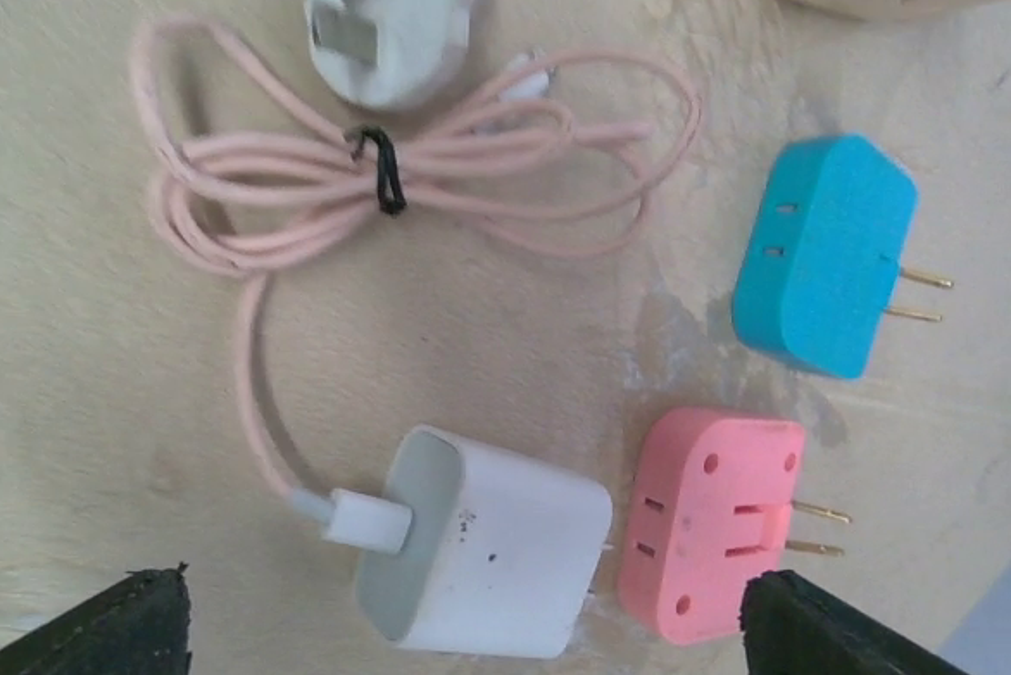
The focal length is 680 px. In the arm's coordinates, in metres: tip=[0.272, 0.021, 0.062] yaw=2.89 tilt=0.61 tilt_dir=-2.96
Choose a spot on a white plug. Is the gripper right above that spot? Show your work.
White plug: at (387, 23)
Where the gripper would land: (344, 503)
Offset right in the picture ~ 0.006 m
Offset up in the picture ~ 0.085 m
Picture right, in the arm's axes = (cos(yaw), sin(yaw)) = (cos(2.89), sin(2.89)) = (-0.969, 0.249)
Picture up, in the arm's axes = (-sin(yaw), cos(yaw)) = (-0.249, -0.969)
Move = offset right * picture right + offset up * picture up = 0.006 * (-0.969, 0.249) + 0.085 * (-0.249, -0.969) = (-0.027, -0.081) m
Goal = tip + move = (0.272, 0.021) + (-0.027, -0.081) = (0.245, -0.060) m
Length of the move = sqrt((-0.027)**2 + (-0.081)**2) = 0.085 m
Lined up (within 0.02 m)? 0.085 >= 0.02, so no
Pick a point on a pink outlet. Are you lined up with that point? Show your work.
Pink outlet: at (718, 473)
Where the gripper would land: (344, 503)
Offset right in the picture ~ 0.102 m
Offset up in the picture ~ -0.012 m, after correcting for the viewing angle (in raw pixels, the point is above the landing spot)
Picture right, in the arm's axes = (cos(yaw), sin(yaw)) = (cos(2.89), sin(2.89)) = (-0.969, 0.249)
Picture up, in the arm's axes = (-sin(yaw), cos(yaw)) = (-0.249, -0.969)
Move = offset right * picture right + offset up * picture up = 0.102 * (-0.969, 0.249) + (-0.012) * (-0.249, -0.969) = (-0.096, 0.037) m
Goal = tip + move = (0.272, 0.021) + (-0.096, 0.037) = (0.176, 0.058) m
Length of the move = sqrt((-0.096)**2 + 0.037**2) = 0.103 m
Lined up (within 0.02 m)? 0.103 >= 0.02, so no
